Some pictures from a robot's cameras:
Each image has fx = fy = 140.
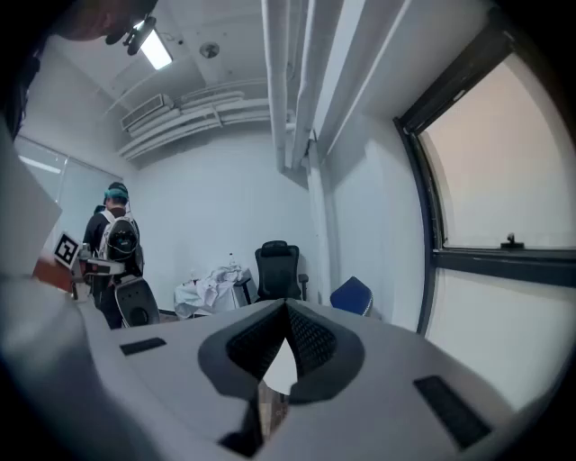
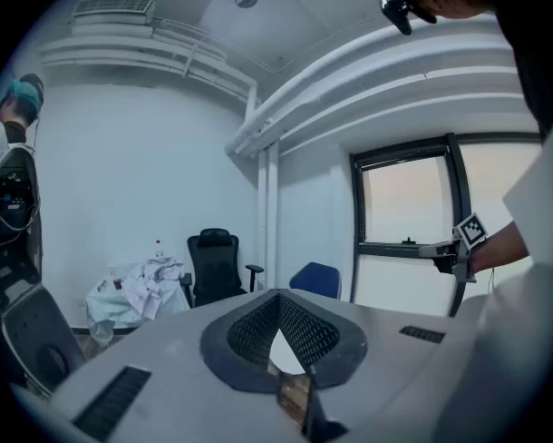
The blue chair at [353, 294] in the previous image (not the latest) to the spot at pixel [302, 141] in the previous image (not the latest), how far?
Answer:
1256 mm
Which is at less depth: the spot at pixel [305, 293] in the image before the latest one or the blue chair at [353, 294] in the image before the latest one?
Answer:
the blue chair at [353, 294] in the image before the latest one
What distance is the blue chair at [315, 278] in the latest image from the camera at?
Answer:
917 mm
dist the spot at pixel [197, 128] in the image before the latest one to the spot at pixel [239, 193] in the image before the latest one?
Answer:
1111 mm
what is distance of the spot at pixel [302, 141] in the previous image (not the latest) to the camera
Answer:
1103 mm
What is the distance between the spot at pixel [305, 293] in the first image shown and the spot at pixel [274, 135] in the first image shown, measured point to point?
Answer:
1440 mm
